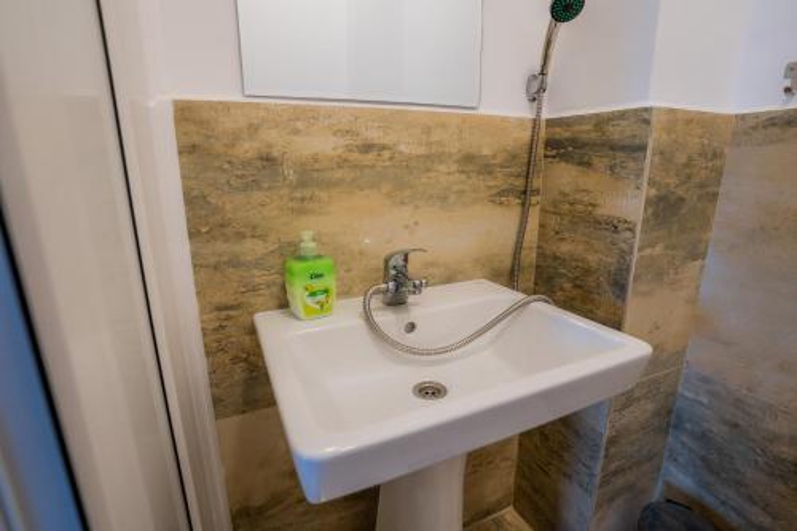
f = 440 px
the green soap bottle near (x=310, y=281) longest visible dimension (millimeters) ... 160
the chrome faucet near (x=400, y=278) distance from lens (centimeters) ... 88.9
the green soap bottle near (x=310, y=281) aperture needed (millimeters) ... 92
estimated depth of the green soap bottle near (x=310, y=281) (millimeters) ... 809
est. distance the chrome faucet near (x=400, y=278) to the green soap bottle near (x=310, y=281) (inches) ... 7.4
